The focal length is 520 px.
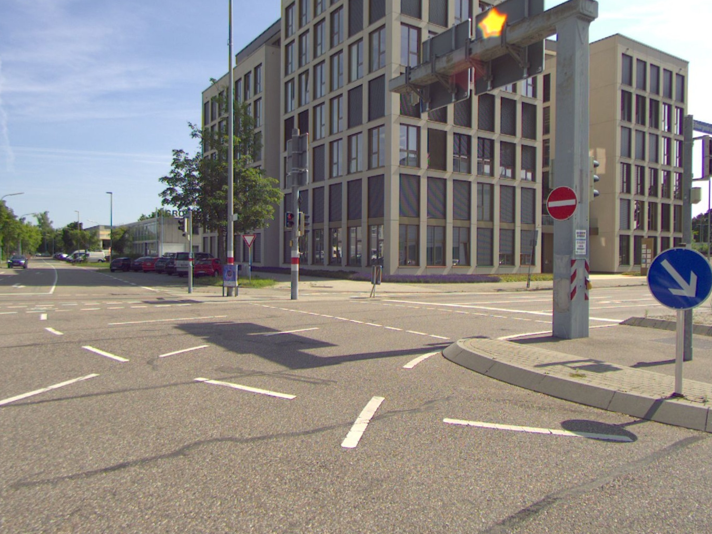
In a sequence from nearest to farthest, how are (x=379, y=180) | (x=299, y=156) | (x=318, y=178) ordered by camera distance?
(x=299, y=156) < (x=379, y=180) < (x=318, y=178)

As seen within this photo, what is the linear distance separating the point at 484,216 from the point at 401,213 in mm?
8943

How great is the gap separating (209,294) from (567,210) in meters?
13.5

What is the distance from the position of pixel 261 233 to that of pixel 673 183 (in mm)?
46919

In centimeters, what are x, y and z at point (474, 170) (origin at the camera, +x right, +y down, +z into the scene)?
(941, -740, 4245)

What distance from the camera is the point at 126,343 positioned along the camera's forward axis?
7.86m

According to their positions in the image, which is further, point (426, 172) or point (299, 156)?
point (426, 172)

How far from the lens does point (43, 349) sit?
7246 millimetres

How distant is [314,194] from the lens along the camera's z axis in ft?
149

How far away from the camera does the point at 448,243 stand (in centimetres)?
4090

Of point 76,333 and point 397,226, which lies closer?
point 76,333

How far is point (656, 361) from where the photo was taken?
764 centimetres

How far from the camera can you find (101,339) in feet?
26.6

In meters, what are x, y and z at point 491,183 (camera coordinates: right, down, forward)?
(11.07, -6.64, 43.78)

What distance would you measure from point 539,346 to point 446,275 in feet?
91.5

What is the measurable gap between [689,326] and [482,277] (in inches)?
1026

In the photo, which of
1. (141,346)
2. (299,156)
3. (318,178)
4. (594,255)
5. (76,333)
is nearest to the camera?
(141,346)

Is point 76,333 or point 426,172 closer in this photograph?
point 76,333

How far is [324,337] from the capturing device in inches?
346

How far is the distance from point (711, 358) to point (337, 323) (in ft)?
20.0

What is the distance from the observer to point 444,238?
134ft

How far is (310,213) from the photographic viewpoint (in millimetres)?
46221

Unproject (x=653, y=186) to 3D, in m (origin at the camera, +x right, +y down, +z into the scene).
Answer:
(31.96, -8.43, 59.09)
